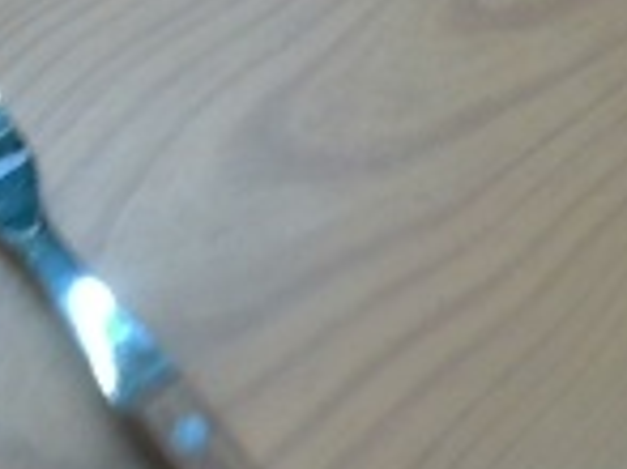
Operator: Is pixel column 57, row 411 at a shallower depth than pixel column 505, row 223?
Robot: yes
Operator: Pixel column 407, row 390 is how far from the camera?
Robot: 19.0 centimeters
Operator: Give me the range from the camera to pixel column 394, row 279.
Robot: 20.0 centimeters
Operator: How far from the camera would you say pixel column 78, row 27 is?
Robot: 20.1 centimeters
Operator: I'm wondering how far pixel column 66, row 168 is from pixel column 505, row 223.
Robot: 9.8 centimeters
